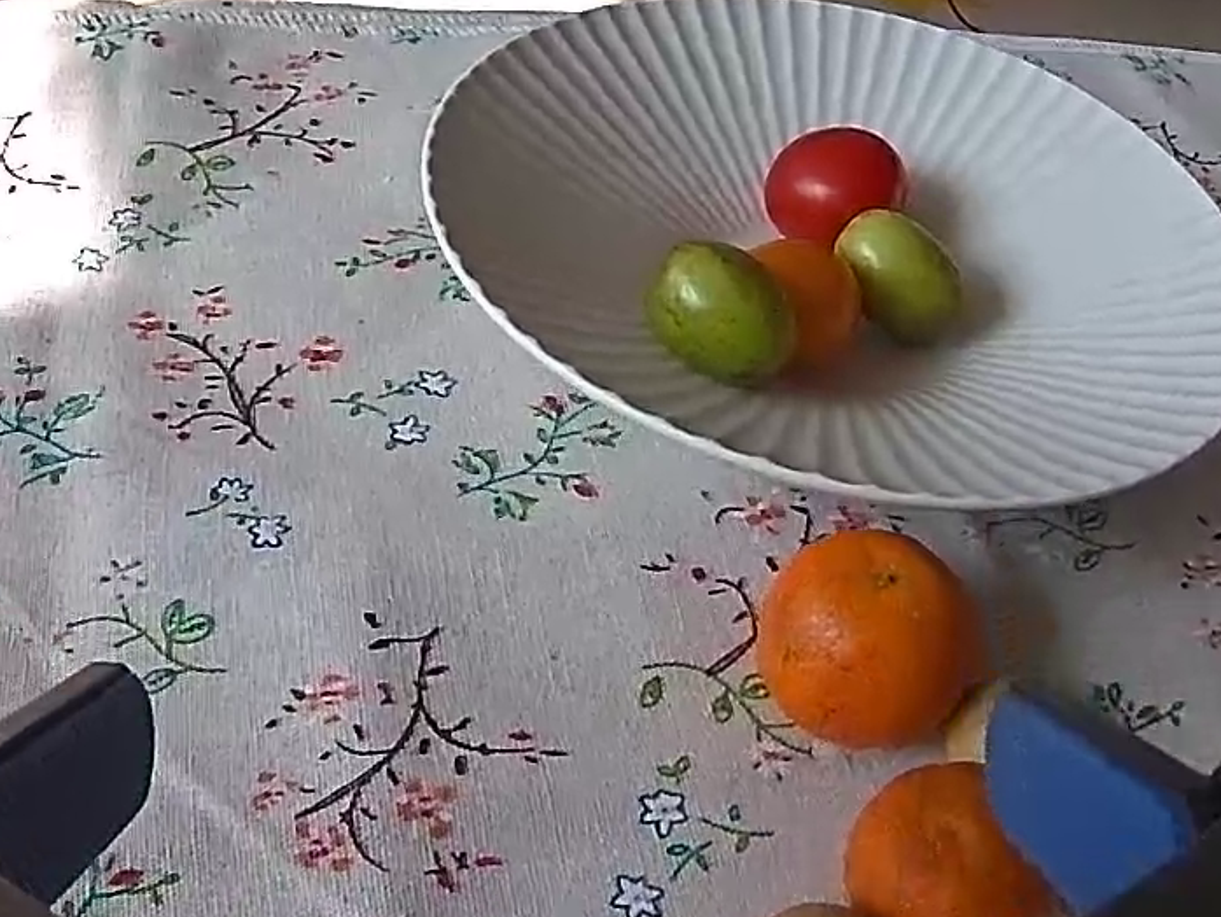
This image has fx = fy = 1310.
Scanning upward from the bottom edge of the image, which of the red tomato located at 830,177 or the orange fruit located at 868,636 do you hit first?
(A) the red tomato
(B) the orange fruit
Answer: B
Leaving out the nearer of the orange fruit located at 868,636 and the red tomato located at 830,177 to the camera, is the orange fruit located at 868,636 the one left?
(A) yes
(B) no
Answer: B
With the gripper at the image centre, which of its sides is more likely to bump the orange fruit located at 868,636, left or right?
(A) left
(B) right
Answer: B
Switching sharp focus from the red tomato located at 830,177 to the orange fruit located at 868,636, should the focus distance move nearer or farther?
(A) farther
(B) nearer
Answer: B
